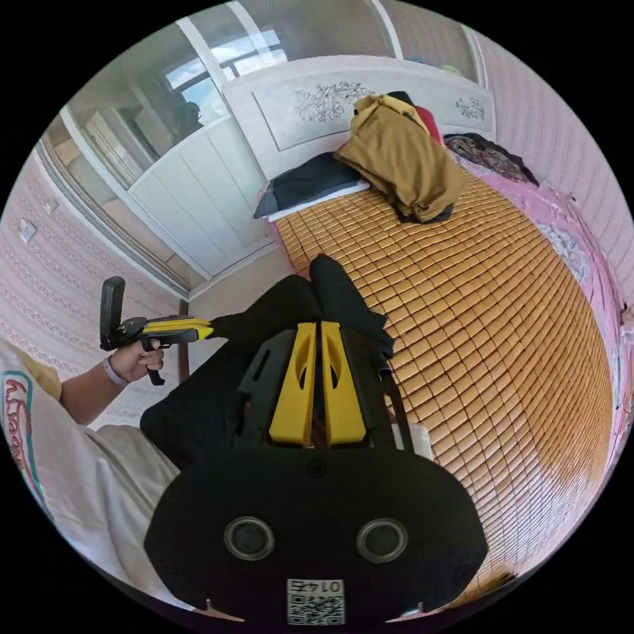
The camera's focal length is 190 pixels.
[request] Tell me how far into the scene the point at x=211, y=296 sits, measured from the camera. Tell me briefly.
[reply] Roughly 139.1cm.
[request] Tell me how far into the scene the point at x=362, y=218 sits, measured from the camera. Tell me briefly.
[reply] Roughly 45.0cm.
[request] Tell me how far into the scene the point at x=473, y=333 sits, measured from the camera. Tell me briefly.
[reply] Roughly 28.4cm.
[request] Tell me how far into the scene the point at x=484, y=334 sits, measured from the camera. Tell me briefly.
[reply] Roughly 27.8cm.
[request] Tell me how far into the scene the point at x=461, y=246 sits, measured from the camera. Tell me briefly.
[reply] Roughly 36.0cm.
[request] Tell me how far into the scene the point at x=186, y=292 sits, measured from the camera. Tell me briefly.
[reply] Roughly 142.2cm.
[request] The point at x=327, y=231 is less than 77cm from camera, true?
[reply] yes
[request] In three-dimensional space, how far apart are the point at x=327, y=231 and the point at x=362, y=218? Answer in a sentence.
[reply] That's roughly 10.6cm.
